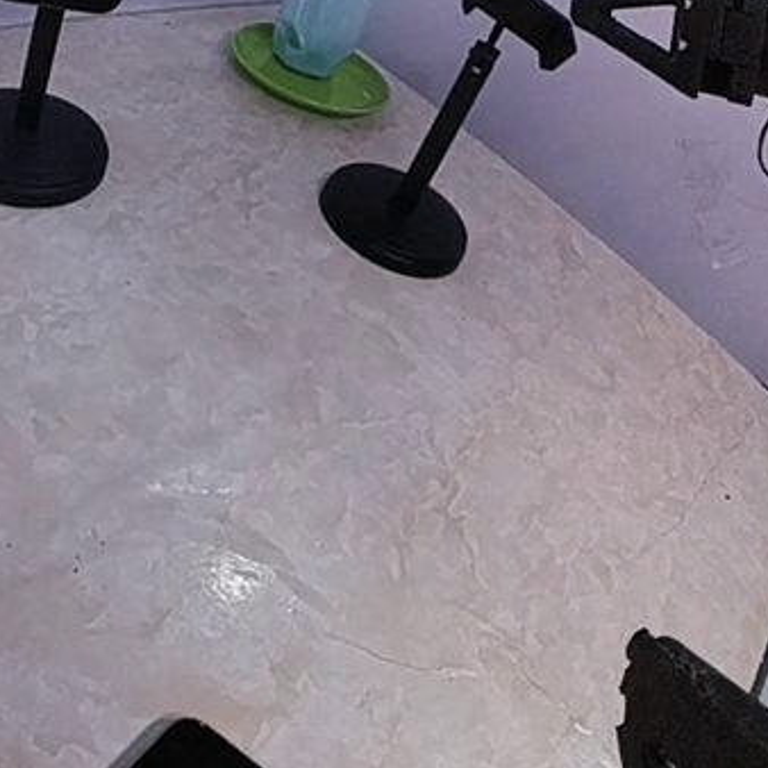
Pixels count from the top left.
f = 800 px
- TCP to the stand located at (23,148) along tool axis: 400 mm
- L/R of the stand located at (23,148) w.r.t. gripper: left
